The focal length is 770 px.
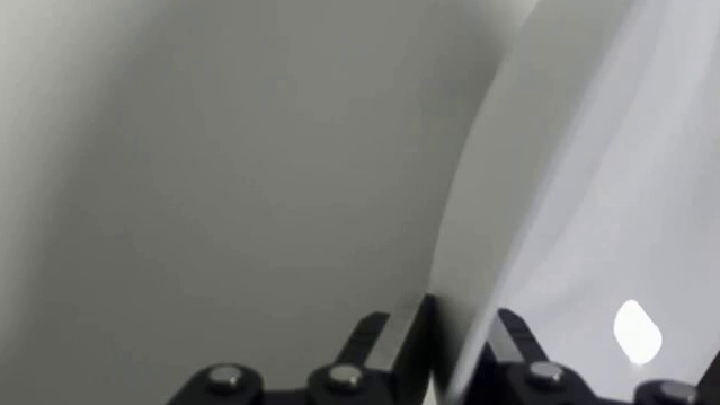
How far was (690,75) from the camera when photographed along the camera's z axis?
0.229 metres

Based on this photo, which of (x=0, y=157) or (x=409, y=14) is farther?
(x=409, y=14)

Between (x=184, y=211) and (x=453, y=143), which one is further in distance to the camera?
(x=453, y=143)

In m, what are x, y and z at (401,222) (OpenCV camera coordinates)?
(0.016, 0.008, 0.306)

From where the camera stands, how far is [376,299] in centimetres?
31.6

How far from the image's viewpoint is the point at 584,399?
4.94 inches

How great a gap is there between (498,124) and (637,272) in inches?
4.34

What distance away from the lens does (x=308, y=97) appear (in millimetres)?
241

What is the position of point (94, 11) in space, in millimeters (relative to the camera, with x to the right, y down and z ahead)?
(-63, -45, 180)

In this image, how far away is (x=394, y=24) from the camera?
25.5 centimetres

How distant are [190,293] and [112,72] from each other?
8.1 centimetres

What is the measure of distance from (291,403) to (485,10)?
0.194 meters

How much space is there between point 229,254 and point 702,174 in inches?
5.70

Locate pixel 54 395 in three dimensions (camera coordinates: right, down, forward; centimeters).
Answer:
(-9.1, 5.7, 21.9)

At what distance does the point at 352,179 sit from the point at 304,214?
0.022m

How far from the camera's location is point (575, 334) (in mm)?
240

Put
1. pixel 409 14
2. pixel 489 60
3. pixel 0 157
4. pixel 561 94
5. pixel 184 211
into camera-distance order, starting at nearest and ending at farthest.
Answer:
1. pixel 561 94
2. pixel 0 157
3. pixel 184 211
4. pixel 409 14
5. pixel 489 60

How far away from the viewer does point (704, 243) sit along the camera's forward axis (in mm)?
244

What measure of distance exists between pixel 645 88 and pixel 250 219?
121mm

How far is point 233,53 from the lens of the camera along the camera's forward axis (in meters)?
0.214

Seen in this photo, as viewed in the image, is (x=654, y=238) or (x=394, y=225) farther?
(x=394, y=225)

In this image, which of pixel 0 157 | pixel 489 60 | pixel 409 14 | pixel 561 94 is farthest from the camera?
pixel 489 60

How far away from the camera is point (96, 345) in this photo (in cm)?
22.3
